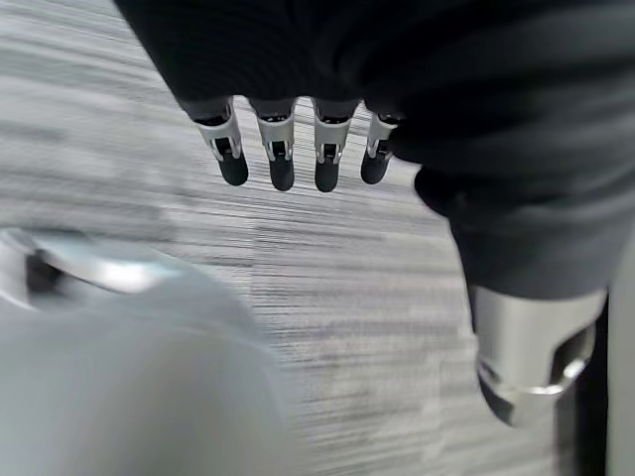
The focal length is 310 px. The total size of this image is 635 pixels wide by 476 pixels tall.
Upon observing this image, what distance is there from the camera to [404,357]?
708mm

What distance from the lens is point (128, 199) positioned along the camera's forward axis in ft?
1.78

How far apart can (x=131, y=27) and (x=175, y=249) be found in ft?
1.80

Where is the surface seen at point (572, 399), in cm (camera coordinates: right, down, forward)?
(71.0, 41.1, 88.3)

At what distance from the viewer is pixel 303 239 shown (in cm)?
64.3

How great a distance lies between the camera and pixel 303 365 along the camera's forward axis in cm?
63.0

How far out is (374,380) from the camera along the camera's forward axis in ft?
2.24

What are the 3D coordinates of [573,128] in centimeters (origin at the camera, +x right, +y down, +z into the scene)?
(3.7, -1.9, 4.6)

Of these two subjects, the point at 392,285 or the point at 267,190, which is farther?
the point at 392,285

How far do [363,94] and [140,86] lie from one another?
0.65 m

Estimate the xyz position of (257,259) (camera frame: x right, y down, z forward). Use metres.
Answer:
(-0.132, 0.008, 0.611)

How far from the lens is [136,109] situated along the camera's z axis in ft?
1.82

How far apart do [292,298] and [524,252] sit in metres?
0.58

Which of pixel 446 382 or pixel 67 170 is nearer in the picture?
pixel 67 170

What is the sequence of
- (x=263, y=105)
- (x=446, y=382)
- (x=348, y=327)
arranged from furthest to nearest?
(x=446, y=382)
(x=348, y=327)
(x=263, y=105)

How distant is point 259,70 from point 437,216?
2.441 ft

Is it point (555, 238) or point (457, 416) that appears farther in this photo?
point (457, 416)

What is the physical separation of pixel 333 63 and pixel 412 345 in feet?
2.38

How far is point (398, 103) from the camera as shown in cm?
6.1

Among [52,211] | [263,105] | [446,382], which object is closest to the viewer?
[263,105]

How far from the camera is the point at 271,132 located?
0.15 metres

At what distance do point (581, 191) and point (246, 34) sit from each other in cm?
6.9

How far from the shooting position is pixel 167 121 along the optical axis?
569mm
